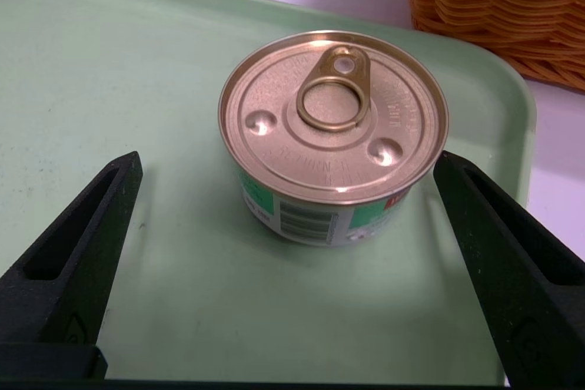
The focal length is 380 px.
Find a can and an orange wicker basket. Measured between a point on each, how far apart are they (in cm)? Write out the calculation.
Can: pixel (335, 124), depth ≈ 11.0 cm
Orange wicker basket: pixel (542, 13), depth ≈ 13.1 cm
Difference in the image plane ≈ 8.7 cm
Depth difference = 13.1 - 11.0 = 2.1 cm
Total distance = √(difference in the image plane² + depth difference²) = √(8.7² + 2.1²) = 8.9 cm
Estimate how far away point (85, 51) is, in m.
0.20
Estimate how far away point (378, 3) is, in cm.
21.8
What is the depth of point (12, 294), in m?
0.07
